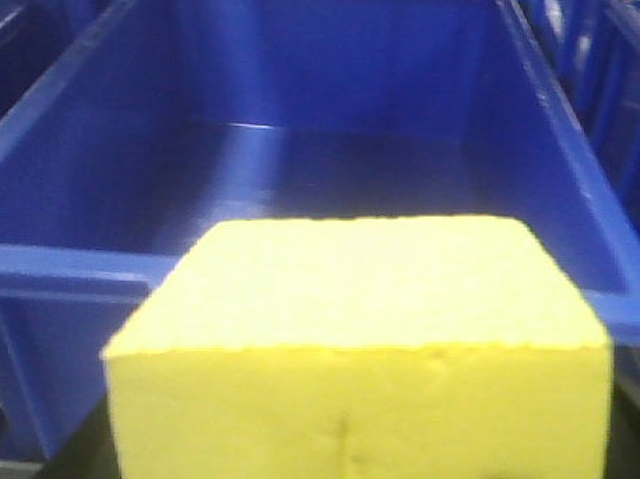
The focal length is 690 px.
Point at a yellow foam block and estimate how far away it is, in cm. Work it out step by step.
Location: (362, 402)
Opposite edges: (111, 402), (608, 402)
Apparent size = 608 - 111 = 497 px
Actual size ≈ 5.5 cm
Distance from the camera = focal length × actual size / apparent size = 690 × 5.5 / 497 = 7.6 cm
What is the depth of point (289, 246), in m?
0.096
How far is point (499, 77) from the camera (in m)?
0.632
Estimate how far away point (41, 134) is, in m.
0.407
